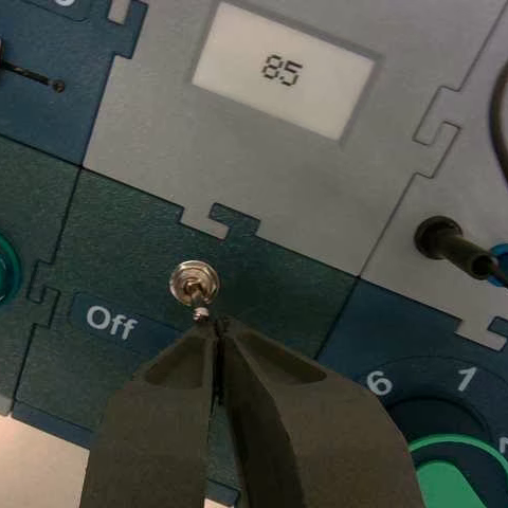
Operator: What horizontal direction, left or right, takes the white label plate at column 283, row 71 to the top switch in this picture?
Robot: Left.
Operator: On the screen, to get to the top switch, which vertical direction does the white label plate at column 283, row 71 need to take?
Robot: Down.
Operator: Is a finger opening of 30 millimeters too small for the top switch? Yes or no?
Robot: No.
